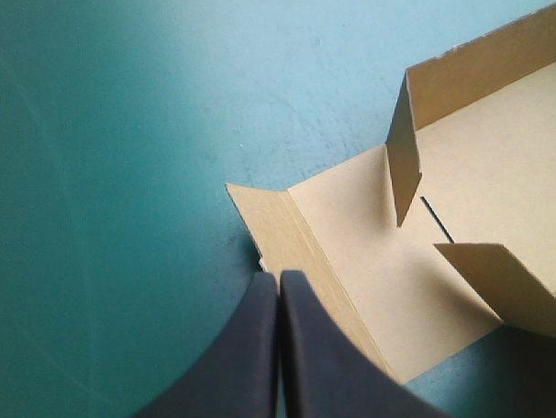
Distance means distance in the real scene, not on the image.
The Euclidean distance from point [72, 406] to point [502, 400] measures 0.317 metres.
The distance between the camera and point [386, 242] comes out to 0.378 metres.
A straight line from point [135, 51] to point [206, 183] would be 0.157 metres long.
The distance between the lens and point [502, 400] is 0.350 metres.
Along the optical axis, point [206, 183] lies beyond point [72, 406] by 0.060 metres.
